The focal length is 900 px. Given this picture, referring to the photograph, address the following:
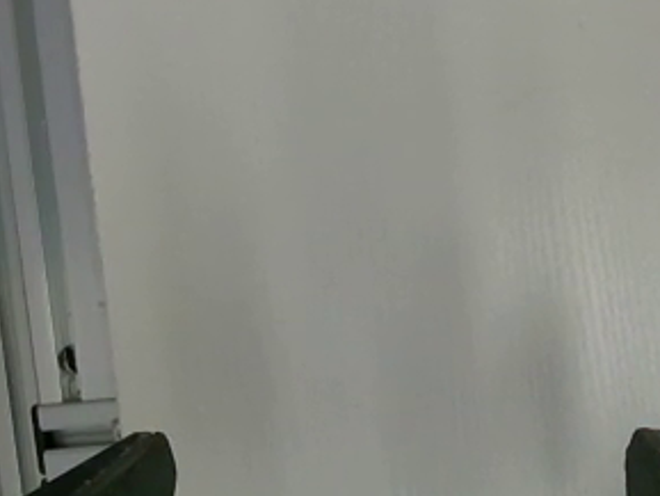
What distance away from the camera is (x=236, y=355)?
1.100 feet

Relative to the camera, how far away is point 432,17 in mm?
327

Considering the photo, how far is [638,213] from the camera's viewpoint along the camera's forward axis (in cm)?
31.1

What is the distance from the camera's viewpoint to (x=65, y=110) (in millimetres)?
364

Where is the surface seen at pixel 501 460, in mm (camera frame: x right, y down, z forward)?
(62, 77, 316)

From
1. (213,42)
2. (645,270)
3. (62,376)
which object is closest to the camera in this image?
(645,270)

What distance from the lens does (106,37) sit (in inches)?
13.73

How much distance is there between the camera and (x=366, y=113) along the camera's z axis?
33.0 cm

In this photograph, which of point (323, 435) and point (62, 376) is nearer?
point (323, 435)

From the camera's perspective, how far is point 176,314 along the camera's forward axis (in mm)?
340

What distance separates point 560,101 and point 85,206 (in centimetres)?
18.5

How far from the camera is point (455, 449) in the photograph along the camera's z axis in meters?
0.319

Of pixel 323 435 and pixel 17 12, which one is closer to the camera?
pixel 323 435

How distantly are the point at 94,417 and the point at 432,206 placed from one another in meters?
0.160

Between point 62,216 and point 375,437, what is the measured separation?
154 mm

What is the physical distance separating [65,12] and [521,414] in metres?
0.232

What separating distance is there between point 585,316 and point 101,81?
0.199 meters

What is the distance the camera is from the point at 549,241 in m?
0.316

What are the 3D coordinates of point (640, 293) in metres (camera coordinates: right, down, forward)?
(0.110, 0.016, 0.310)

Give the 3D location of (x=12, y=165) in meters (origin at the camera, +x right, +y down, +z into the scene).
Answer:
(-0.128, -0.032, 0.376)

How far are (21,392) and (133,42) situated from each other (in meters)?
0.149

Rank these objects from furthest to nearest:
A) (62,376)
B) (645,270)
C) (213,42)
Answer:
(62,376)
(213,42)
(645,270)

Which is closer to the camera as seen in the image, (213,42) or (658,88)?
(658,88)
